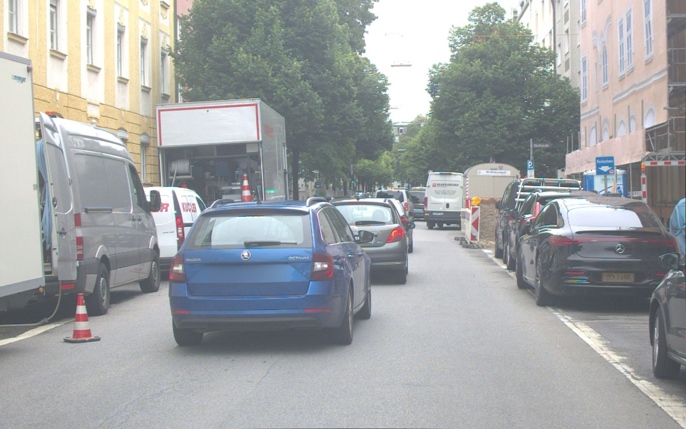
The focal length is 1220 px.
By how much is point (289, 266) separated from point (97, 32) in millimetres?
29991

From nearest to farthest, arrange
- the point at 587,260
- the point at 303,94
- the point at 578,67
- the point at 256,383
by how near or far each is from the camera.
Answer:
the point at 256,383, the point at 587,260, the point at 303,94, the point at 578,67

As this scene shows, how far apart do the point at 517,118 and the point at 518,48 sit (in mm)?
4148

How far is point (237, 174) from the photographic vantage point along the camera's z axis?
3168 centimetres

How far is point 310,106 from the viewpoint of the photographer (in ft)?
150

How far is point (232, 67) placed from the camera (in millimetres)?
46903

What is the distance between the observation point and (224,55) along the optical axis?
155 feet

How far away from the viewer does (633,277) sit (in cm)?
1580

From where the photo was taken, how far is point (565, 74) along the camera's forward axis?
6600 centimetres

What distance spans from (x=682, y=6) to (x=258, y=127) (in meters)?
19.3

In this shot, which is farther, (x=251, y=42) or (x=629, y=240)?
(x=251, y=42)

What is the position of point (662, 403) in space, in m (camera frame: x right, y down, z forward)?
(2.34, 1.40, 8.91)

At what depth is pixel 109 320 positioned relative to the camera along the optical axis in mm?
15658

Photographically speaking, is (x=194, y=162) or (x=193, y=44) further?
(x=193, y=44)

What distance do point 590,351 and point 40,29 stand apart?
25102 millimetres

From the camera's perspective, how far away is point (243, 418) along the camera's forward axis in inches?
322

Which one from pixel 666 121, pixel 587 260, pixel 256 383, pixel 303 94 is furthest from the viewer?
pixel 303 94

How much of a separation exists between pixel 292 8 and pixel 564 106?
18880mm

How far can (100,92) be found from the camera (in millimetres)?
39701

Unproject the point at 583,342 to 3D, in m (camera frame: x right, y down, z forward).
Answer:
(2.51, 1.36, 12.64)

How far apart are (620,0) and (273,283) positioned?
3823cm

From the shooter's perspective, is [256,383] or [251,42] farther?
[251,42]

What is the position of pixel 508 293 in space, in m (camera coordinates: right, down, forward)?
(2.62, 1.29, 19.14)
